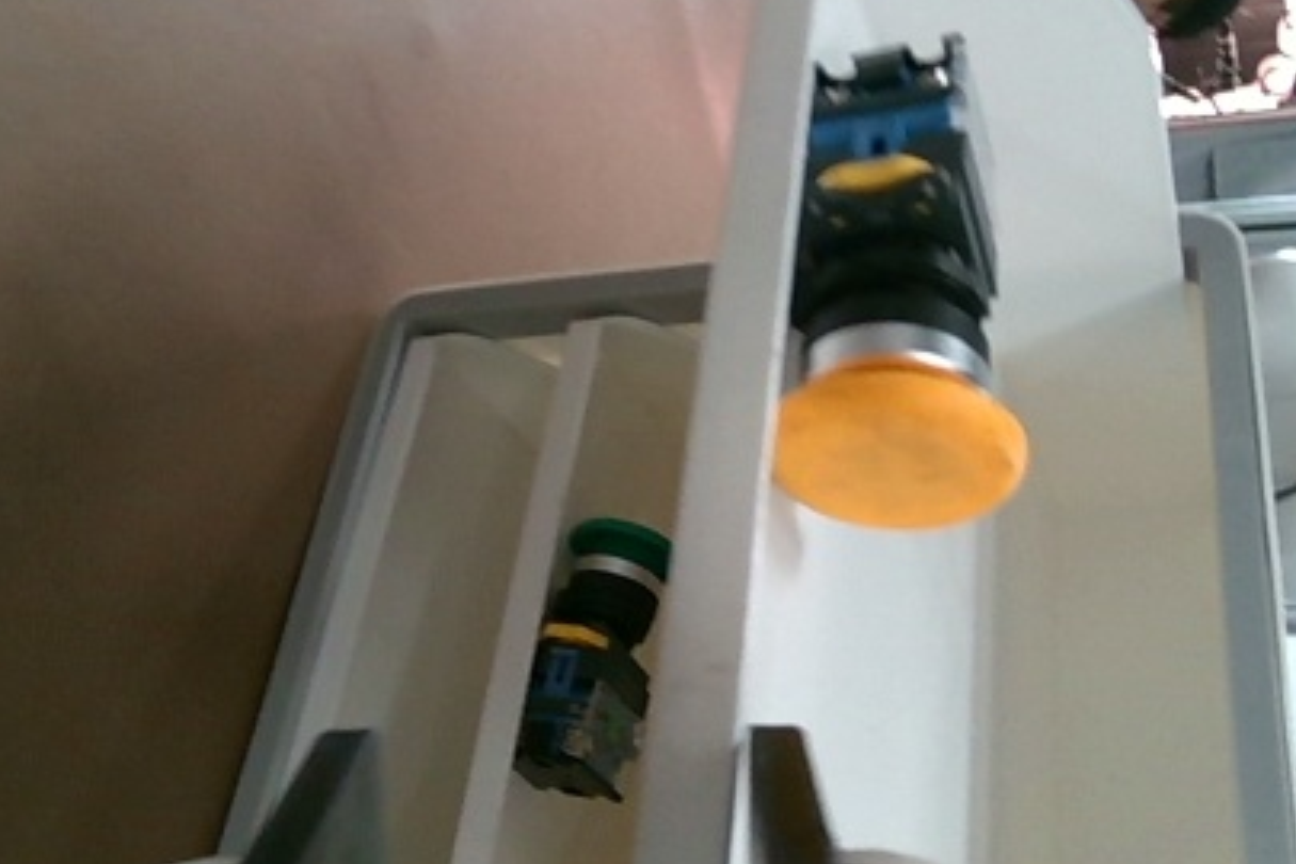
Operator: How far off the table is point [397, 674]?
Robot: roughly 34 mm
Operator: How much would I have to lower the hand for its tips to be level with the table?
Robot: roughly 193 mm
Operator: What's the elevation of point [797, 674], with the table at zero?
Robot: roughly 200 mm
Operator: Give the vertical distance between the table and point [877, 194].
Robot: roughly 227 mm
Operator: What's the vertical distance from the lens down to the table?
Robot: roughly 272 mm
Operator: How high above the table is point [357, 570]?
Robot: roughly 21 mm
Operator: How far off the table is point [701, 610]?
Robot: roughly 210 mm
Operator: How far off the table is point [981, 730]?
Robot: roughly 220 mm
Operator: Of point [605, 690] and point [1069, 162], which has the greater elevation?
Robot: point [1069, 162]
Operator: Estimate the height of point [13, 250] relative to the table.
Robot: roughly 0 mm
